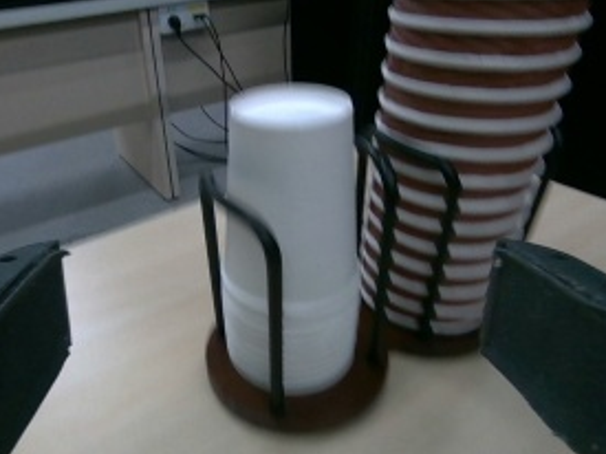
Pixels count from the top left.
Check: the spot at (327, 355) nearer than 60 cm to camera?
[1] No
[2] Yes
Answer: [2]
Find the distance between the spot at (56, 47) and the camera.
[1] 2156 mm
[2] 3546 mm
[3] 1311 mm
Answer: [3]
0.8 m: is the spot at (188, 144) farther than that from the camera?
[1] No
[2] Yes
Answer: [2]
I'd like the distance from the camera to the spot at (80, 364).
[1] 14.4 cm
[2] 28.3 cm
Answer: [2]
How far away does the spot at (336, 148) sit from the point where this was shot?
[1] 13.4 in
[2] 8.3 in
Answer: [2]
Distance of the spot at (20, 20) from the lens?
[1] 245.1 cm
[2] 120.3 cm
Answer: [2]
